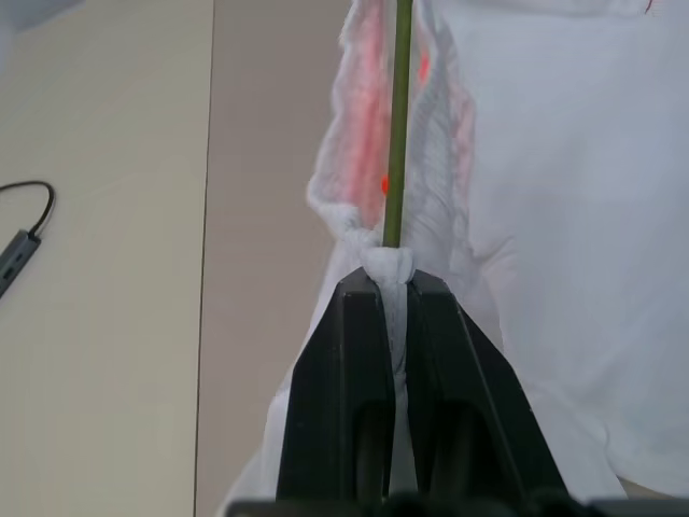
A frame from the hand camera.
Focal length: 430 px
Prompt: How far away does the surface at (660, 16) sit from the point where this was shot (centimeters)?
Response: Approx. 27 centimetres

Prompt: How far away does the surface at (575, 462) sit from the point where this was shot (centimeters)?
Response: Approx. 17 centimetres

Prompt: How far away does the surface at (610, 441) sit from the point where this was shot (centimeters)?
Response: Approx. 17 centimetres

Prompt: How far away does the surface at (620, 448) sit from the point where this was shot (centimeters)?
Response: Approx. 17 centimetres

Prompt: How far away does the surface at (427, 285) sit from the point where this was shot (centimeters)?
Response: Approx. 8 centimetres

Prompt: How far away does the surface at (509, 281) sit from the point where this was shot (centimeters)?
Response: Approx. 22 centimetres

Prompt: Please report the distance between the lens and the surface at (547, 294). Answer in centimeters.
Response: Approx. 21 centimetres

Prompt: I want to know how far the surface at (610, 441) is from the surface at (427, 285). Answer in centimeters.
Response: Approx. 15 centimetres

